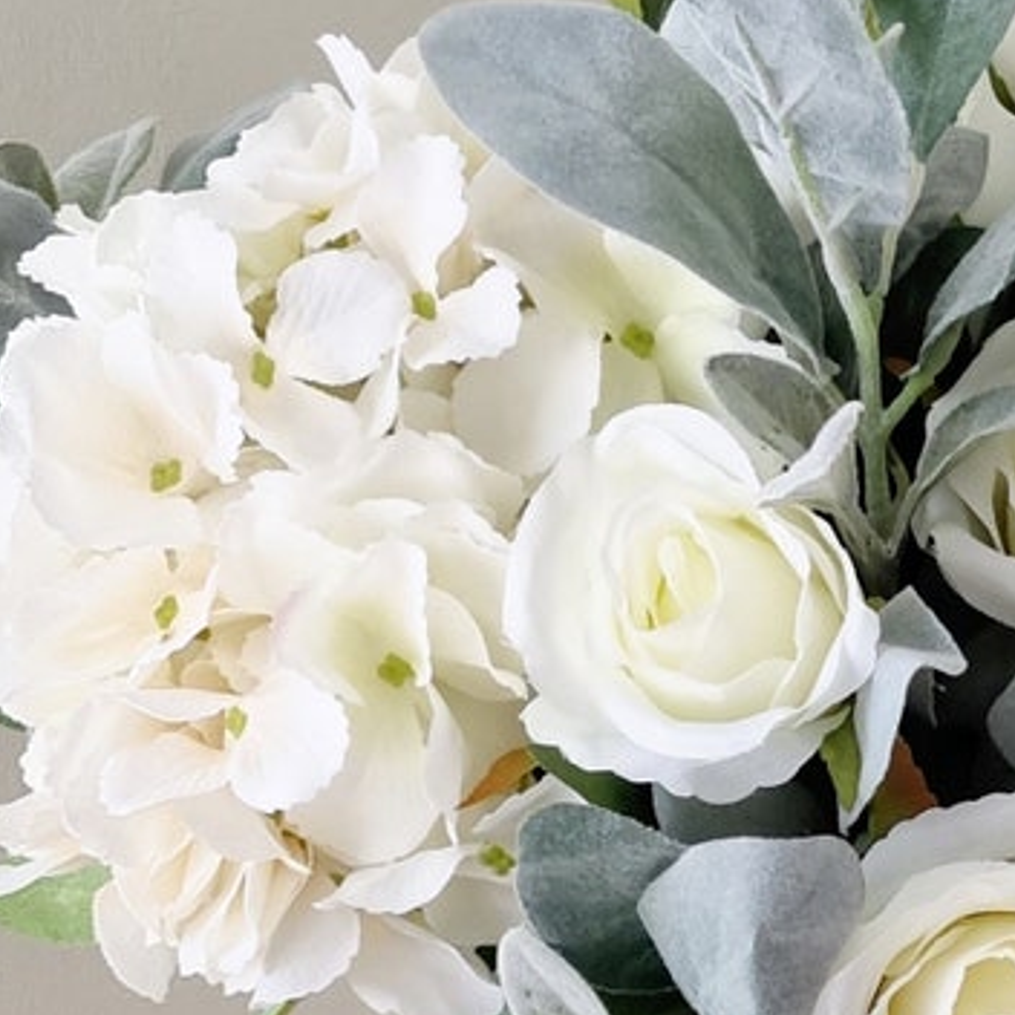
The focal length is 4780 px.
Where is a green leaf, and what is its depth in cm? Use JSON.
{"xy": [624, 139], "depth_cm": 78.1}
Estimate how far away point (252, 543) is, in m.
0.80
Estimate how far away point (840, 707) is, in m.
0.79
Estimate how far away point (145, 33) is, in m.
1.09
